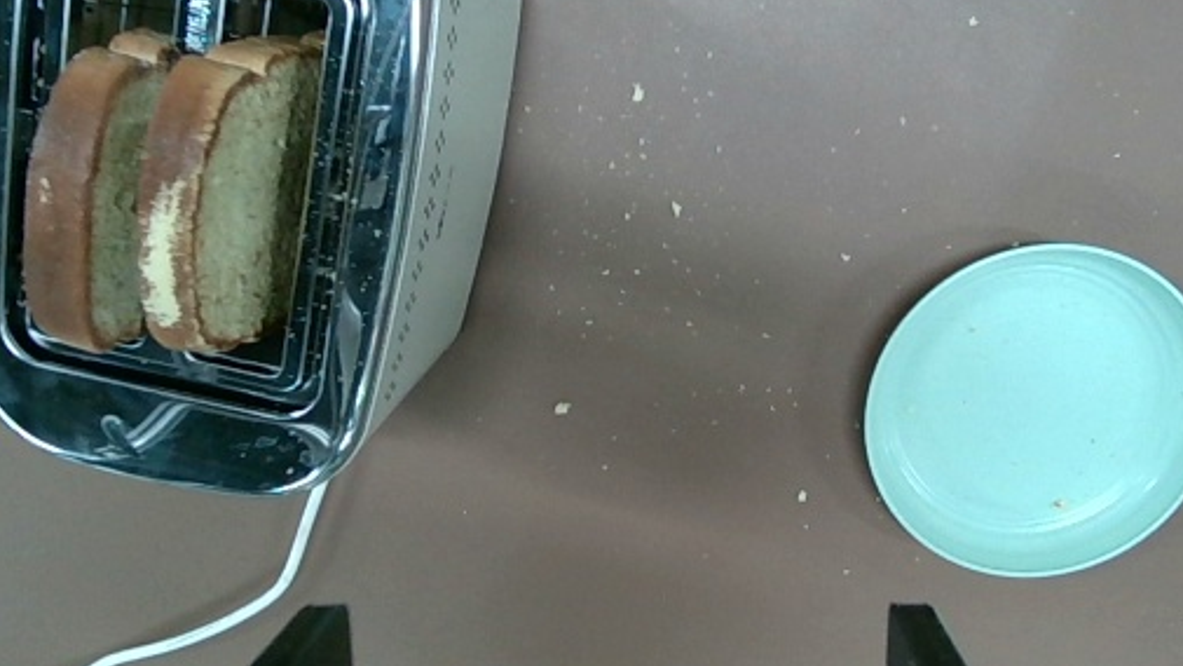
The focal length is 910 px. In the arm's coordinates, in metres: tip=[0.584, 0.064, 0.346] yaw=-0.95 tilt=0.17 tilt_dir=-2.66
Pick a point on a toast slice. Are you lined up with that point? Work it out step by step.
Toast slice: pixel (92, 130)
Spot straight below the gripper: (675, 231)
Gap right in the image: about -0.169 m
Gap up in the image: about 0.079 m
Image right, in the arm's axes = (cos(yaw), sin(yaw)) = (cos(-0.95), sin(-0.95)) = (0.582, -0.813)
Image up, in the arm's axes = (-sin(yaw), cos(yaw)) = (0.813, 0.582)
Move = gap right * image right + gap up * image up = -0.169 * (0.582, -0.813) + 0.079 * (0.813, 0.582) = (-0.034, 0.183) m
Goal = tip + move = (0.584, 0.064) + (-0.034, 0.183) = (0.550, 0.247) m
Length of the move = sqrt((-0.034)^2 + 0.183^2) = 0.186 m
Lined up (within 0.02 m)? 0.186 >= 0.02, so no
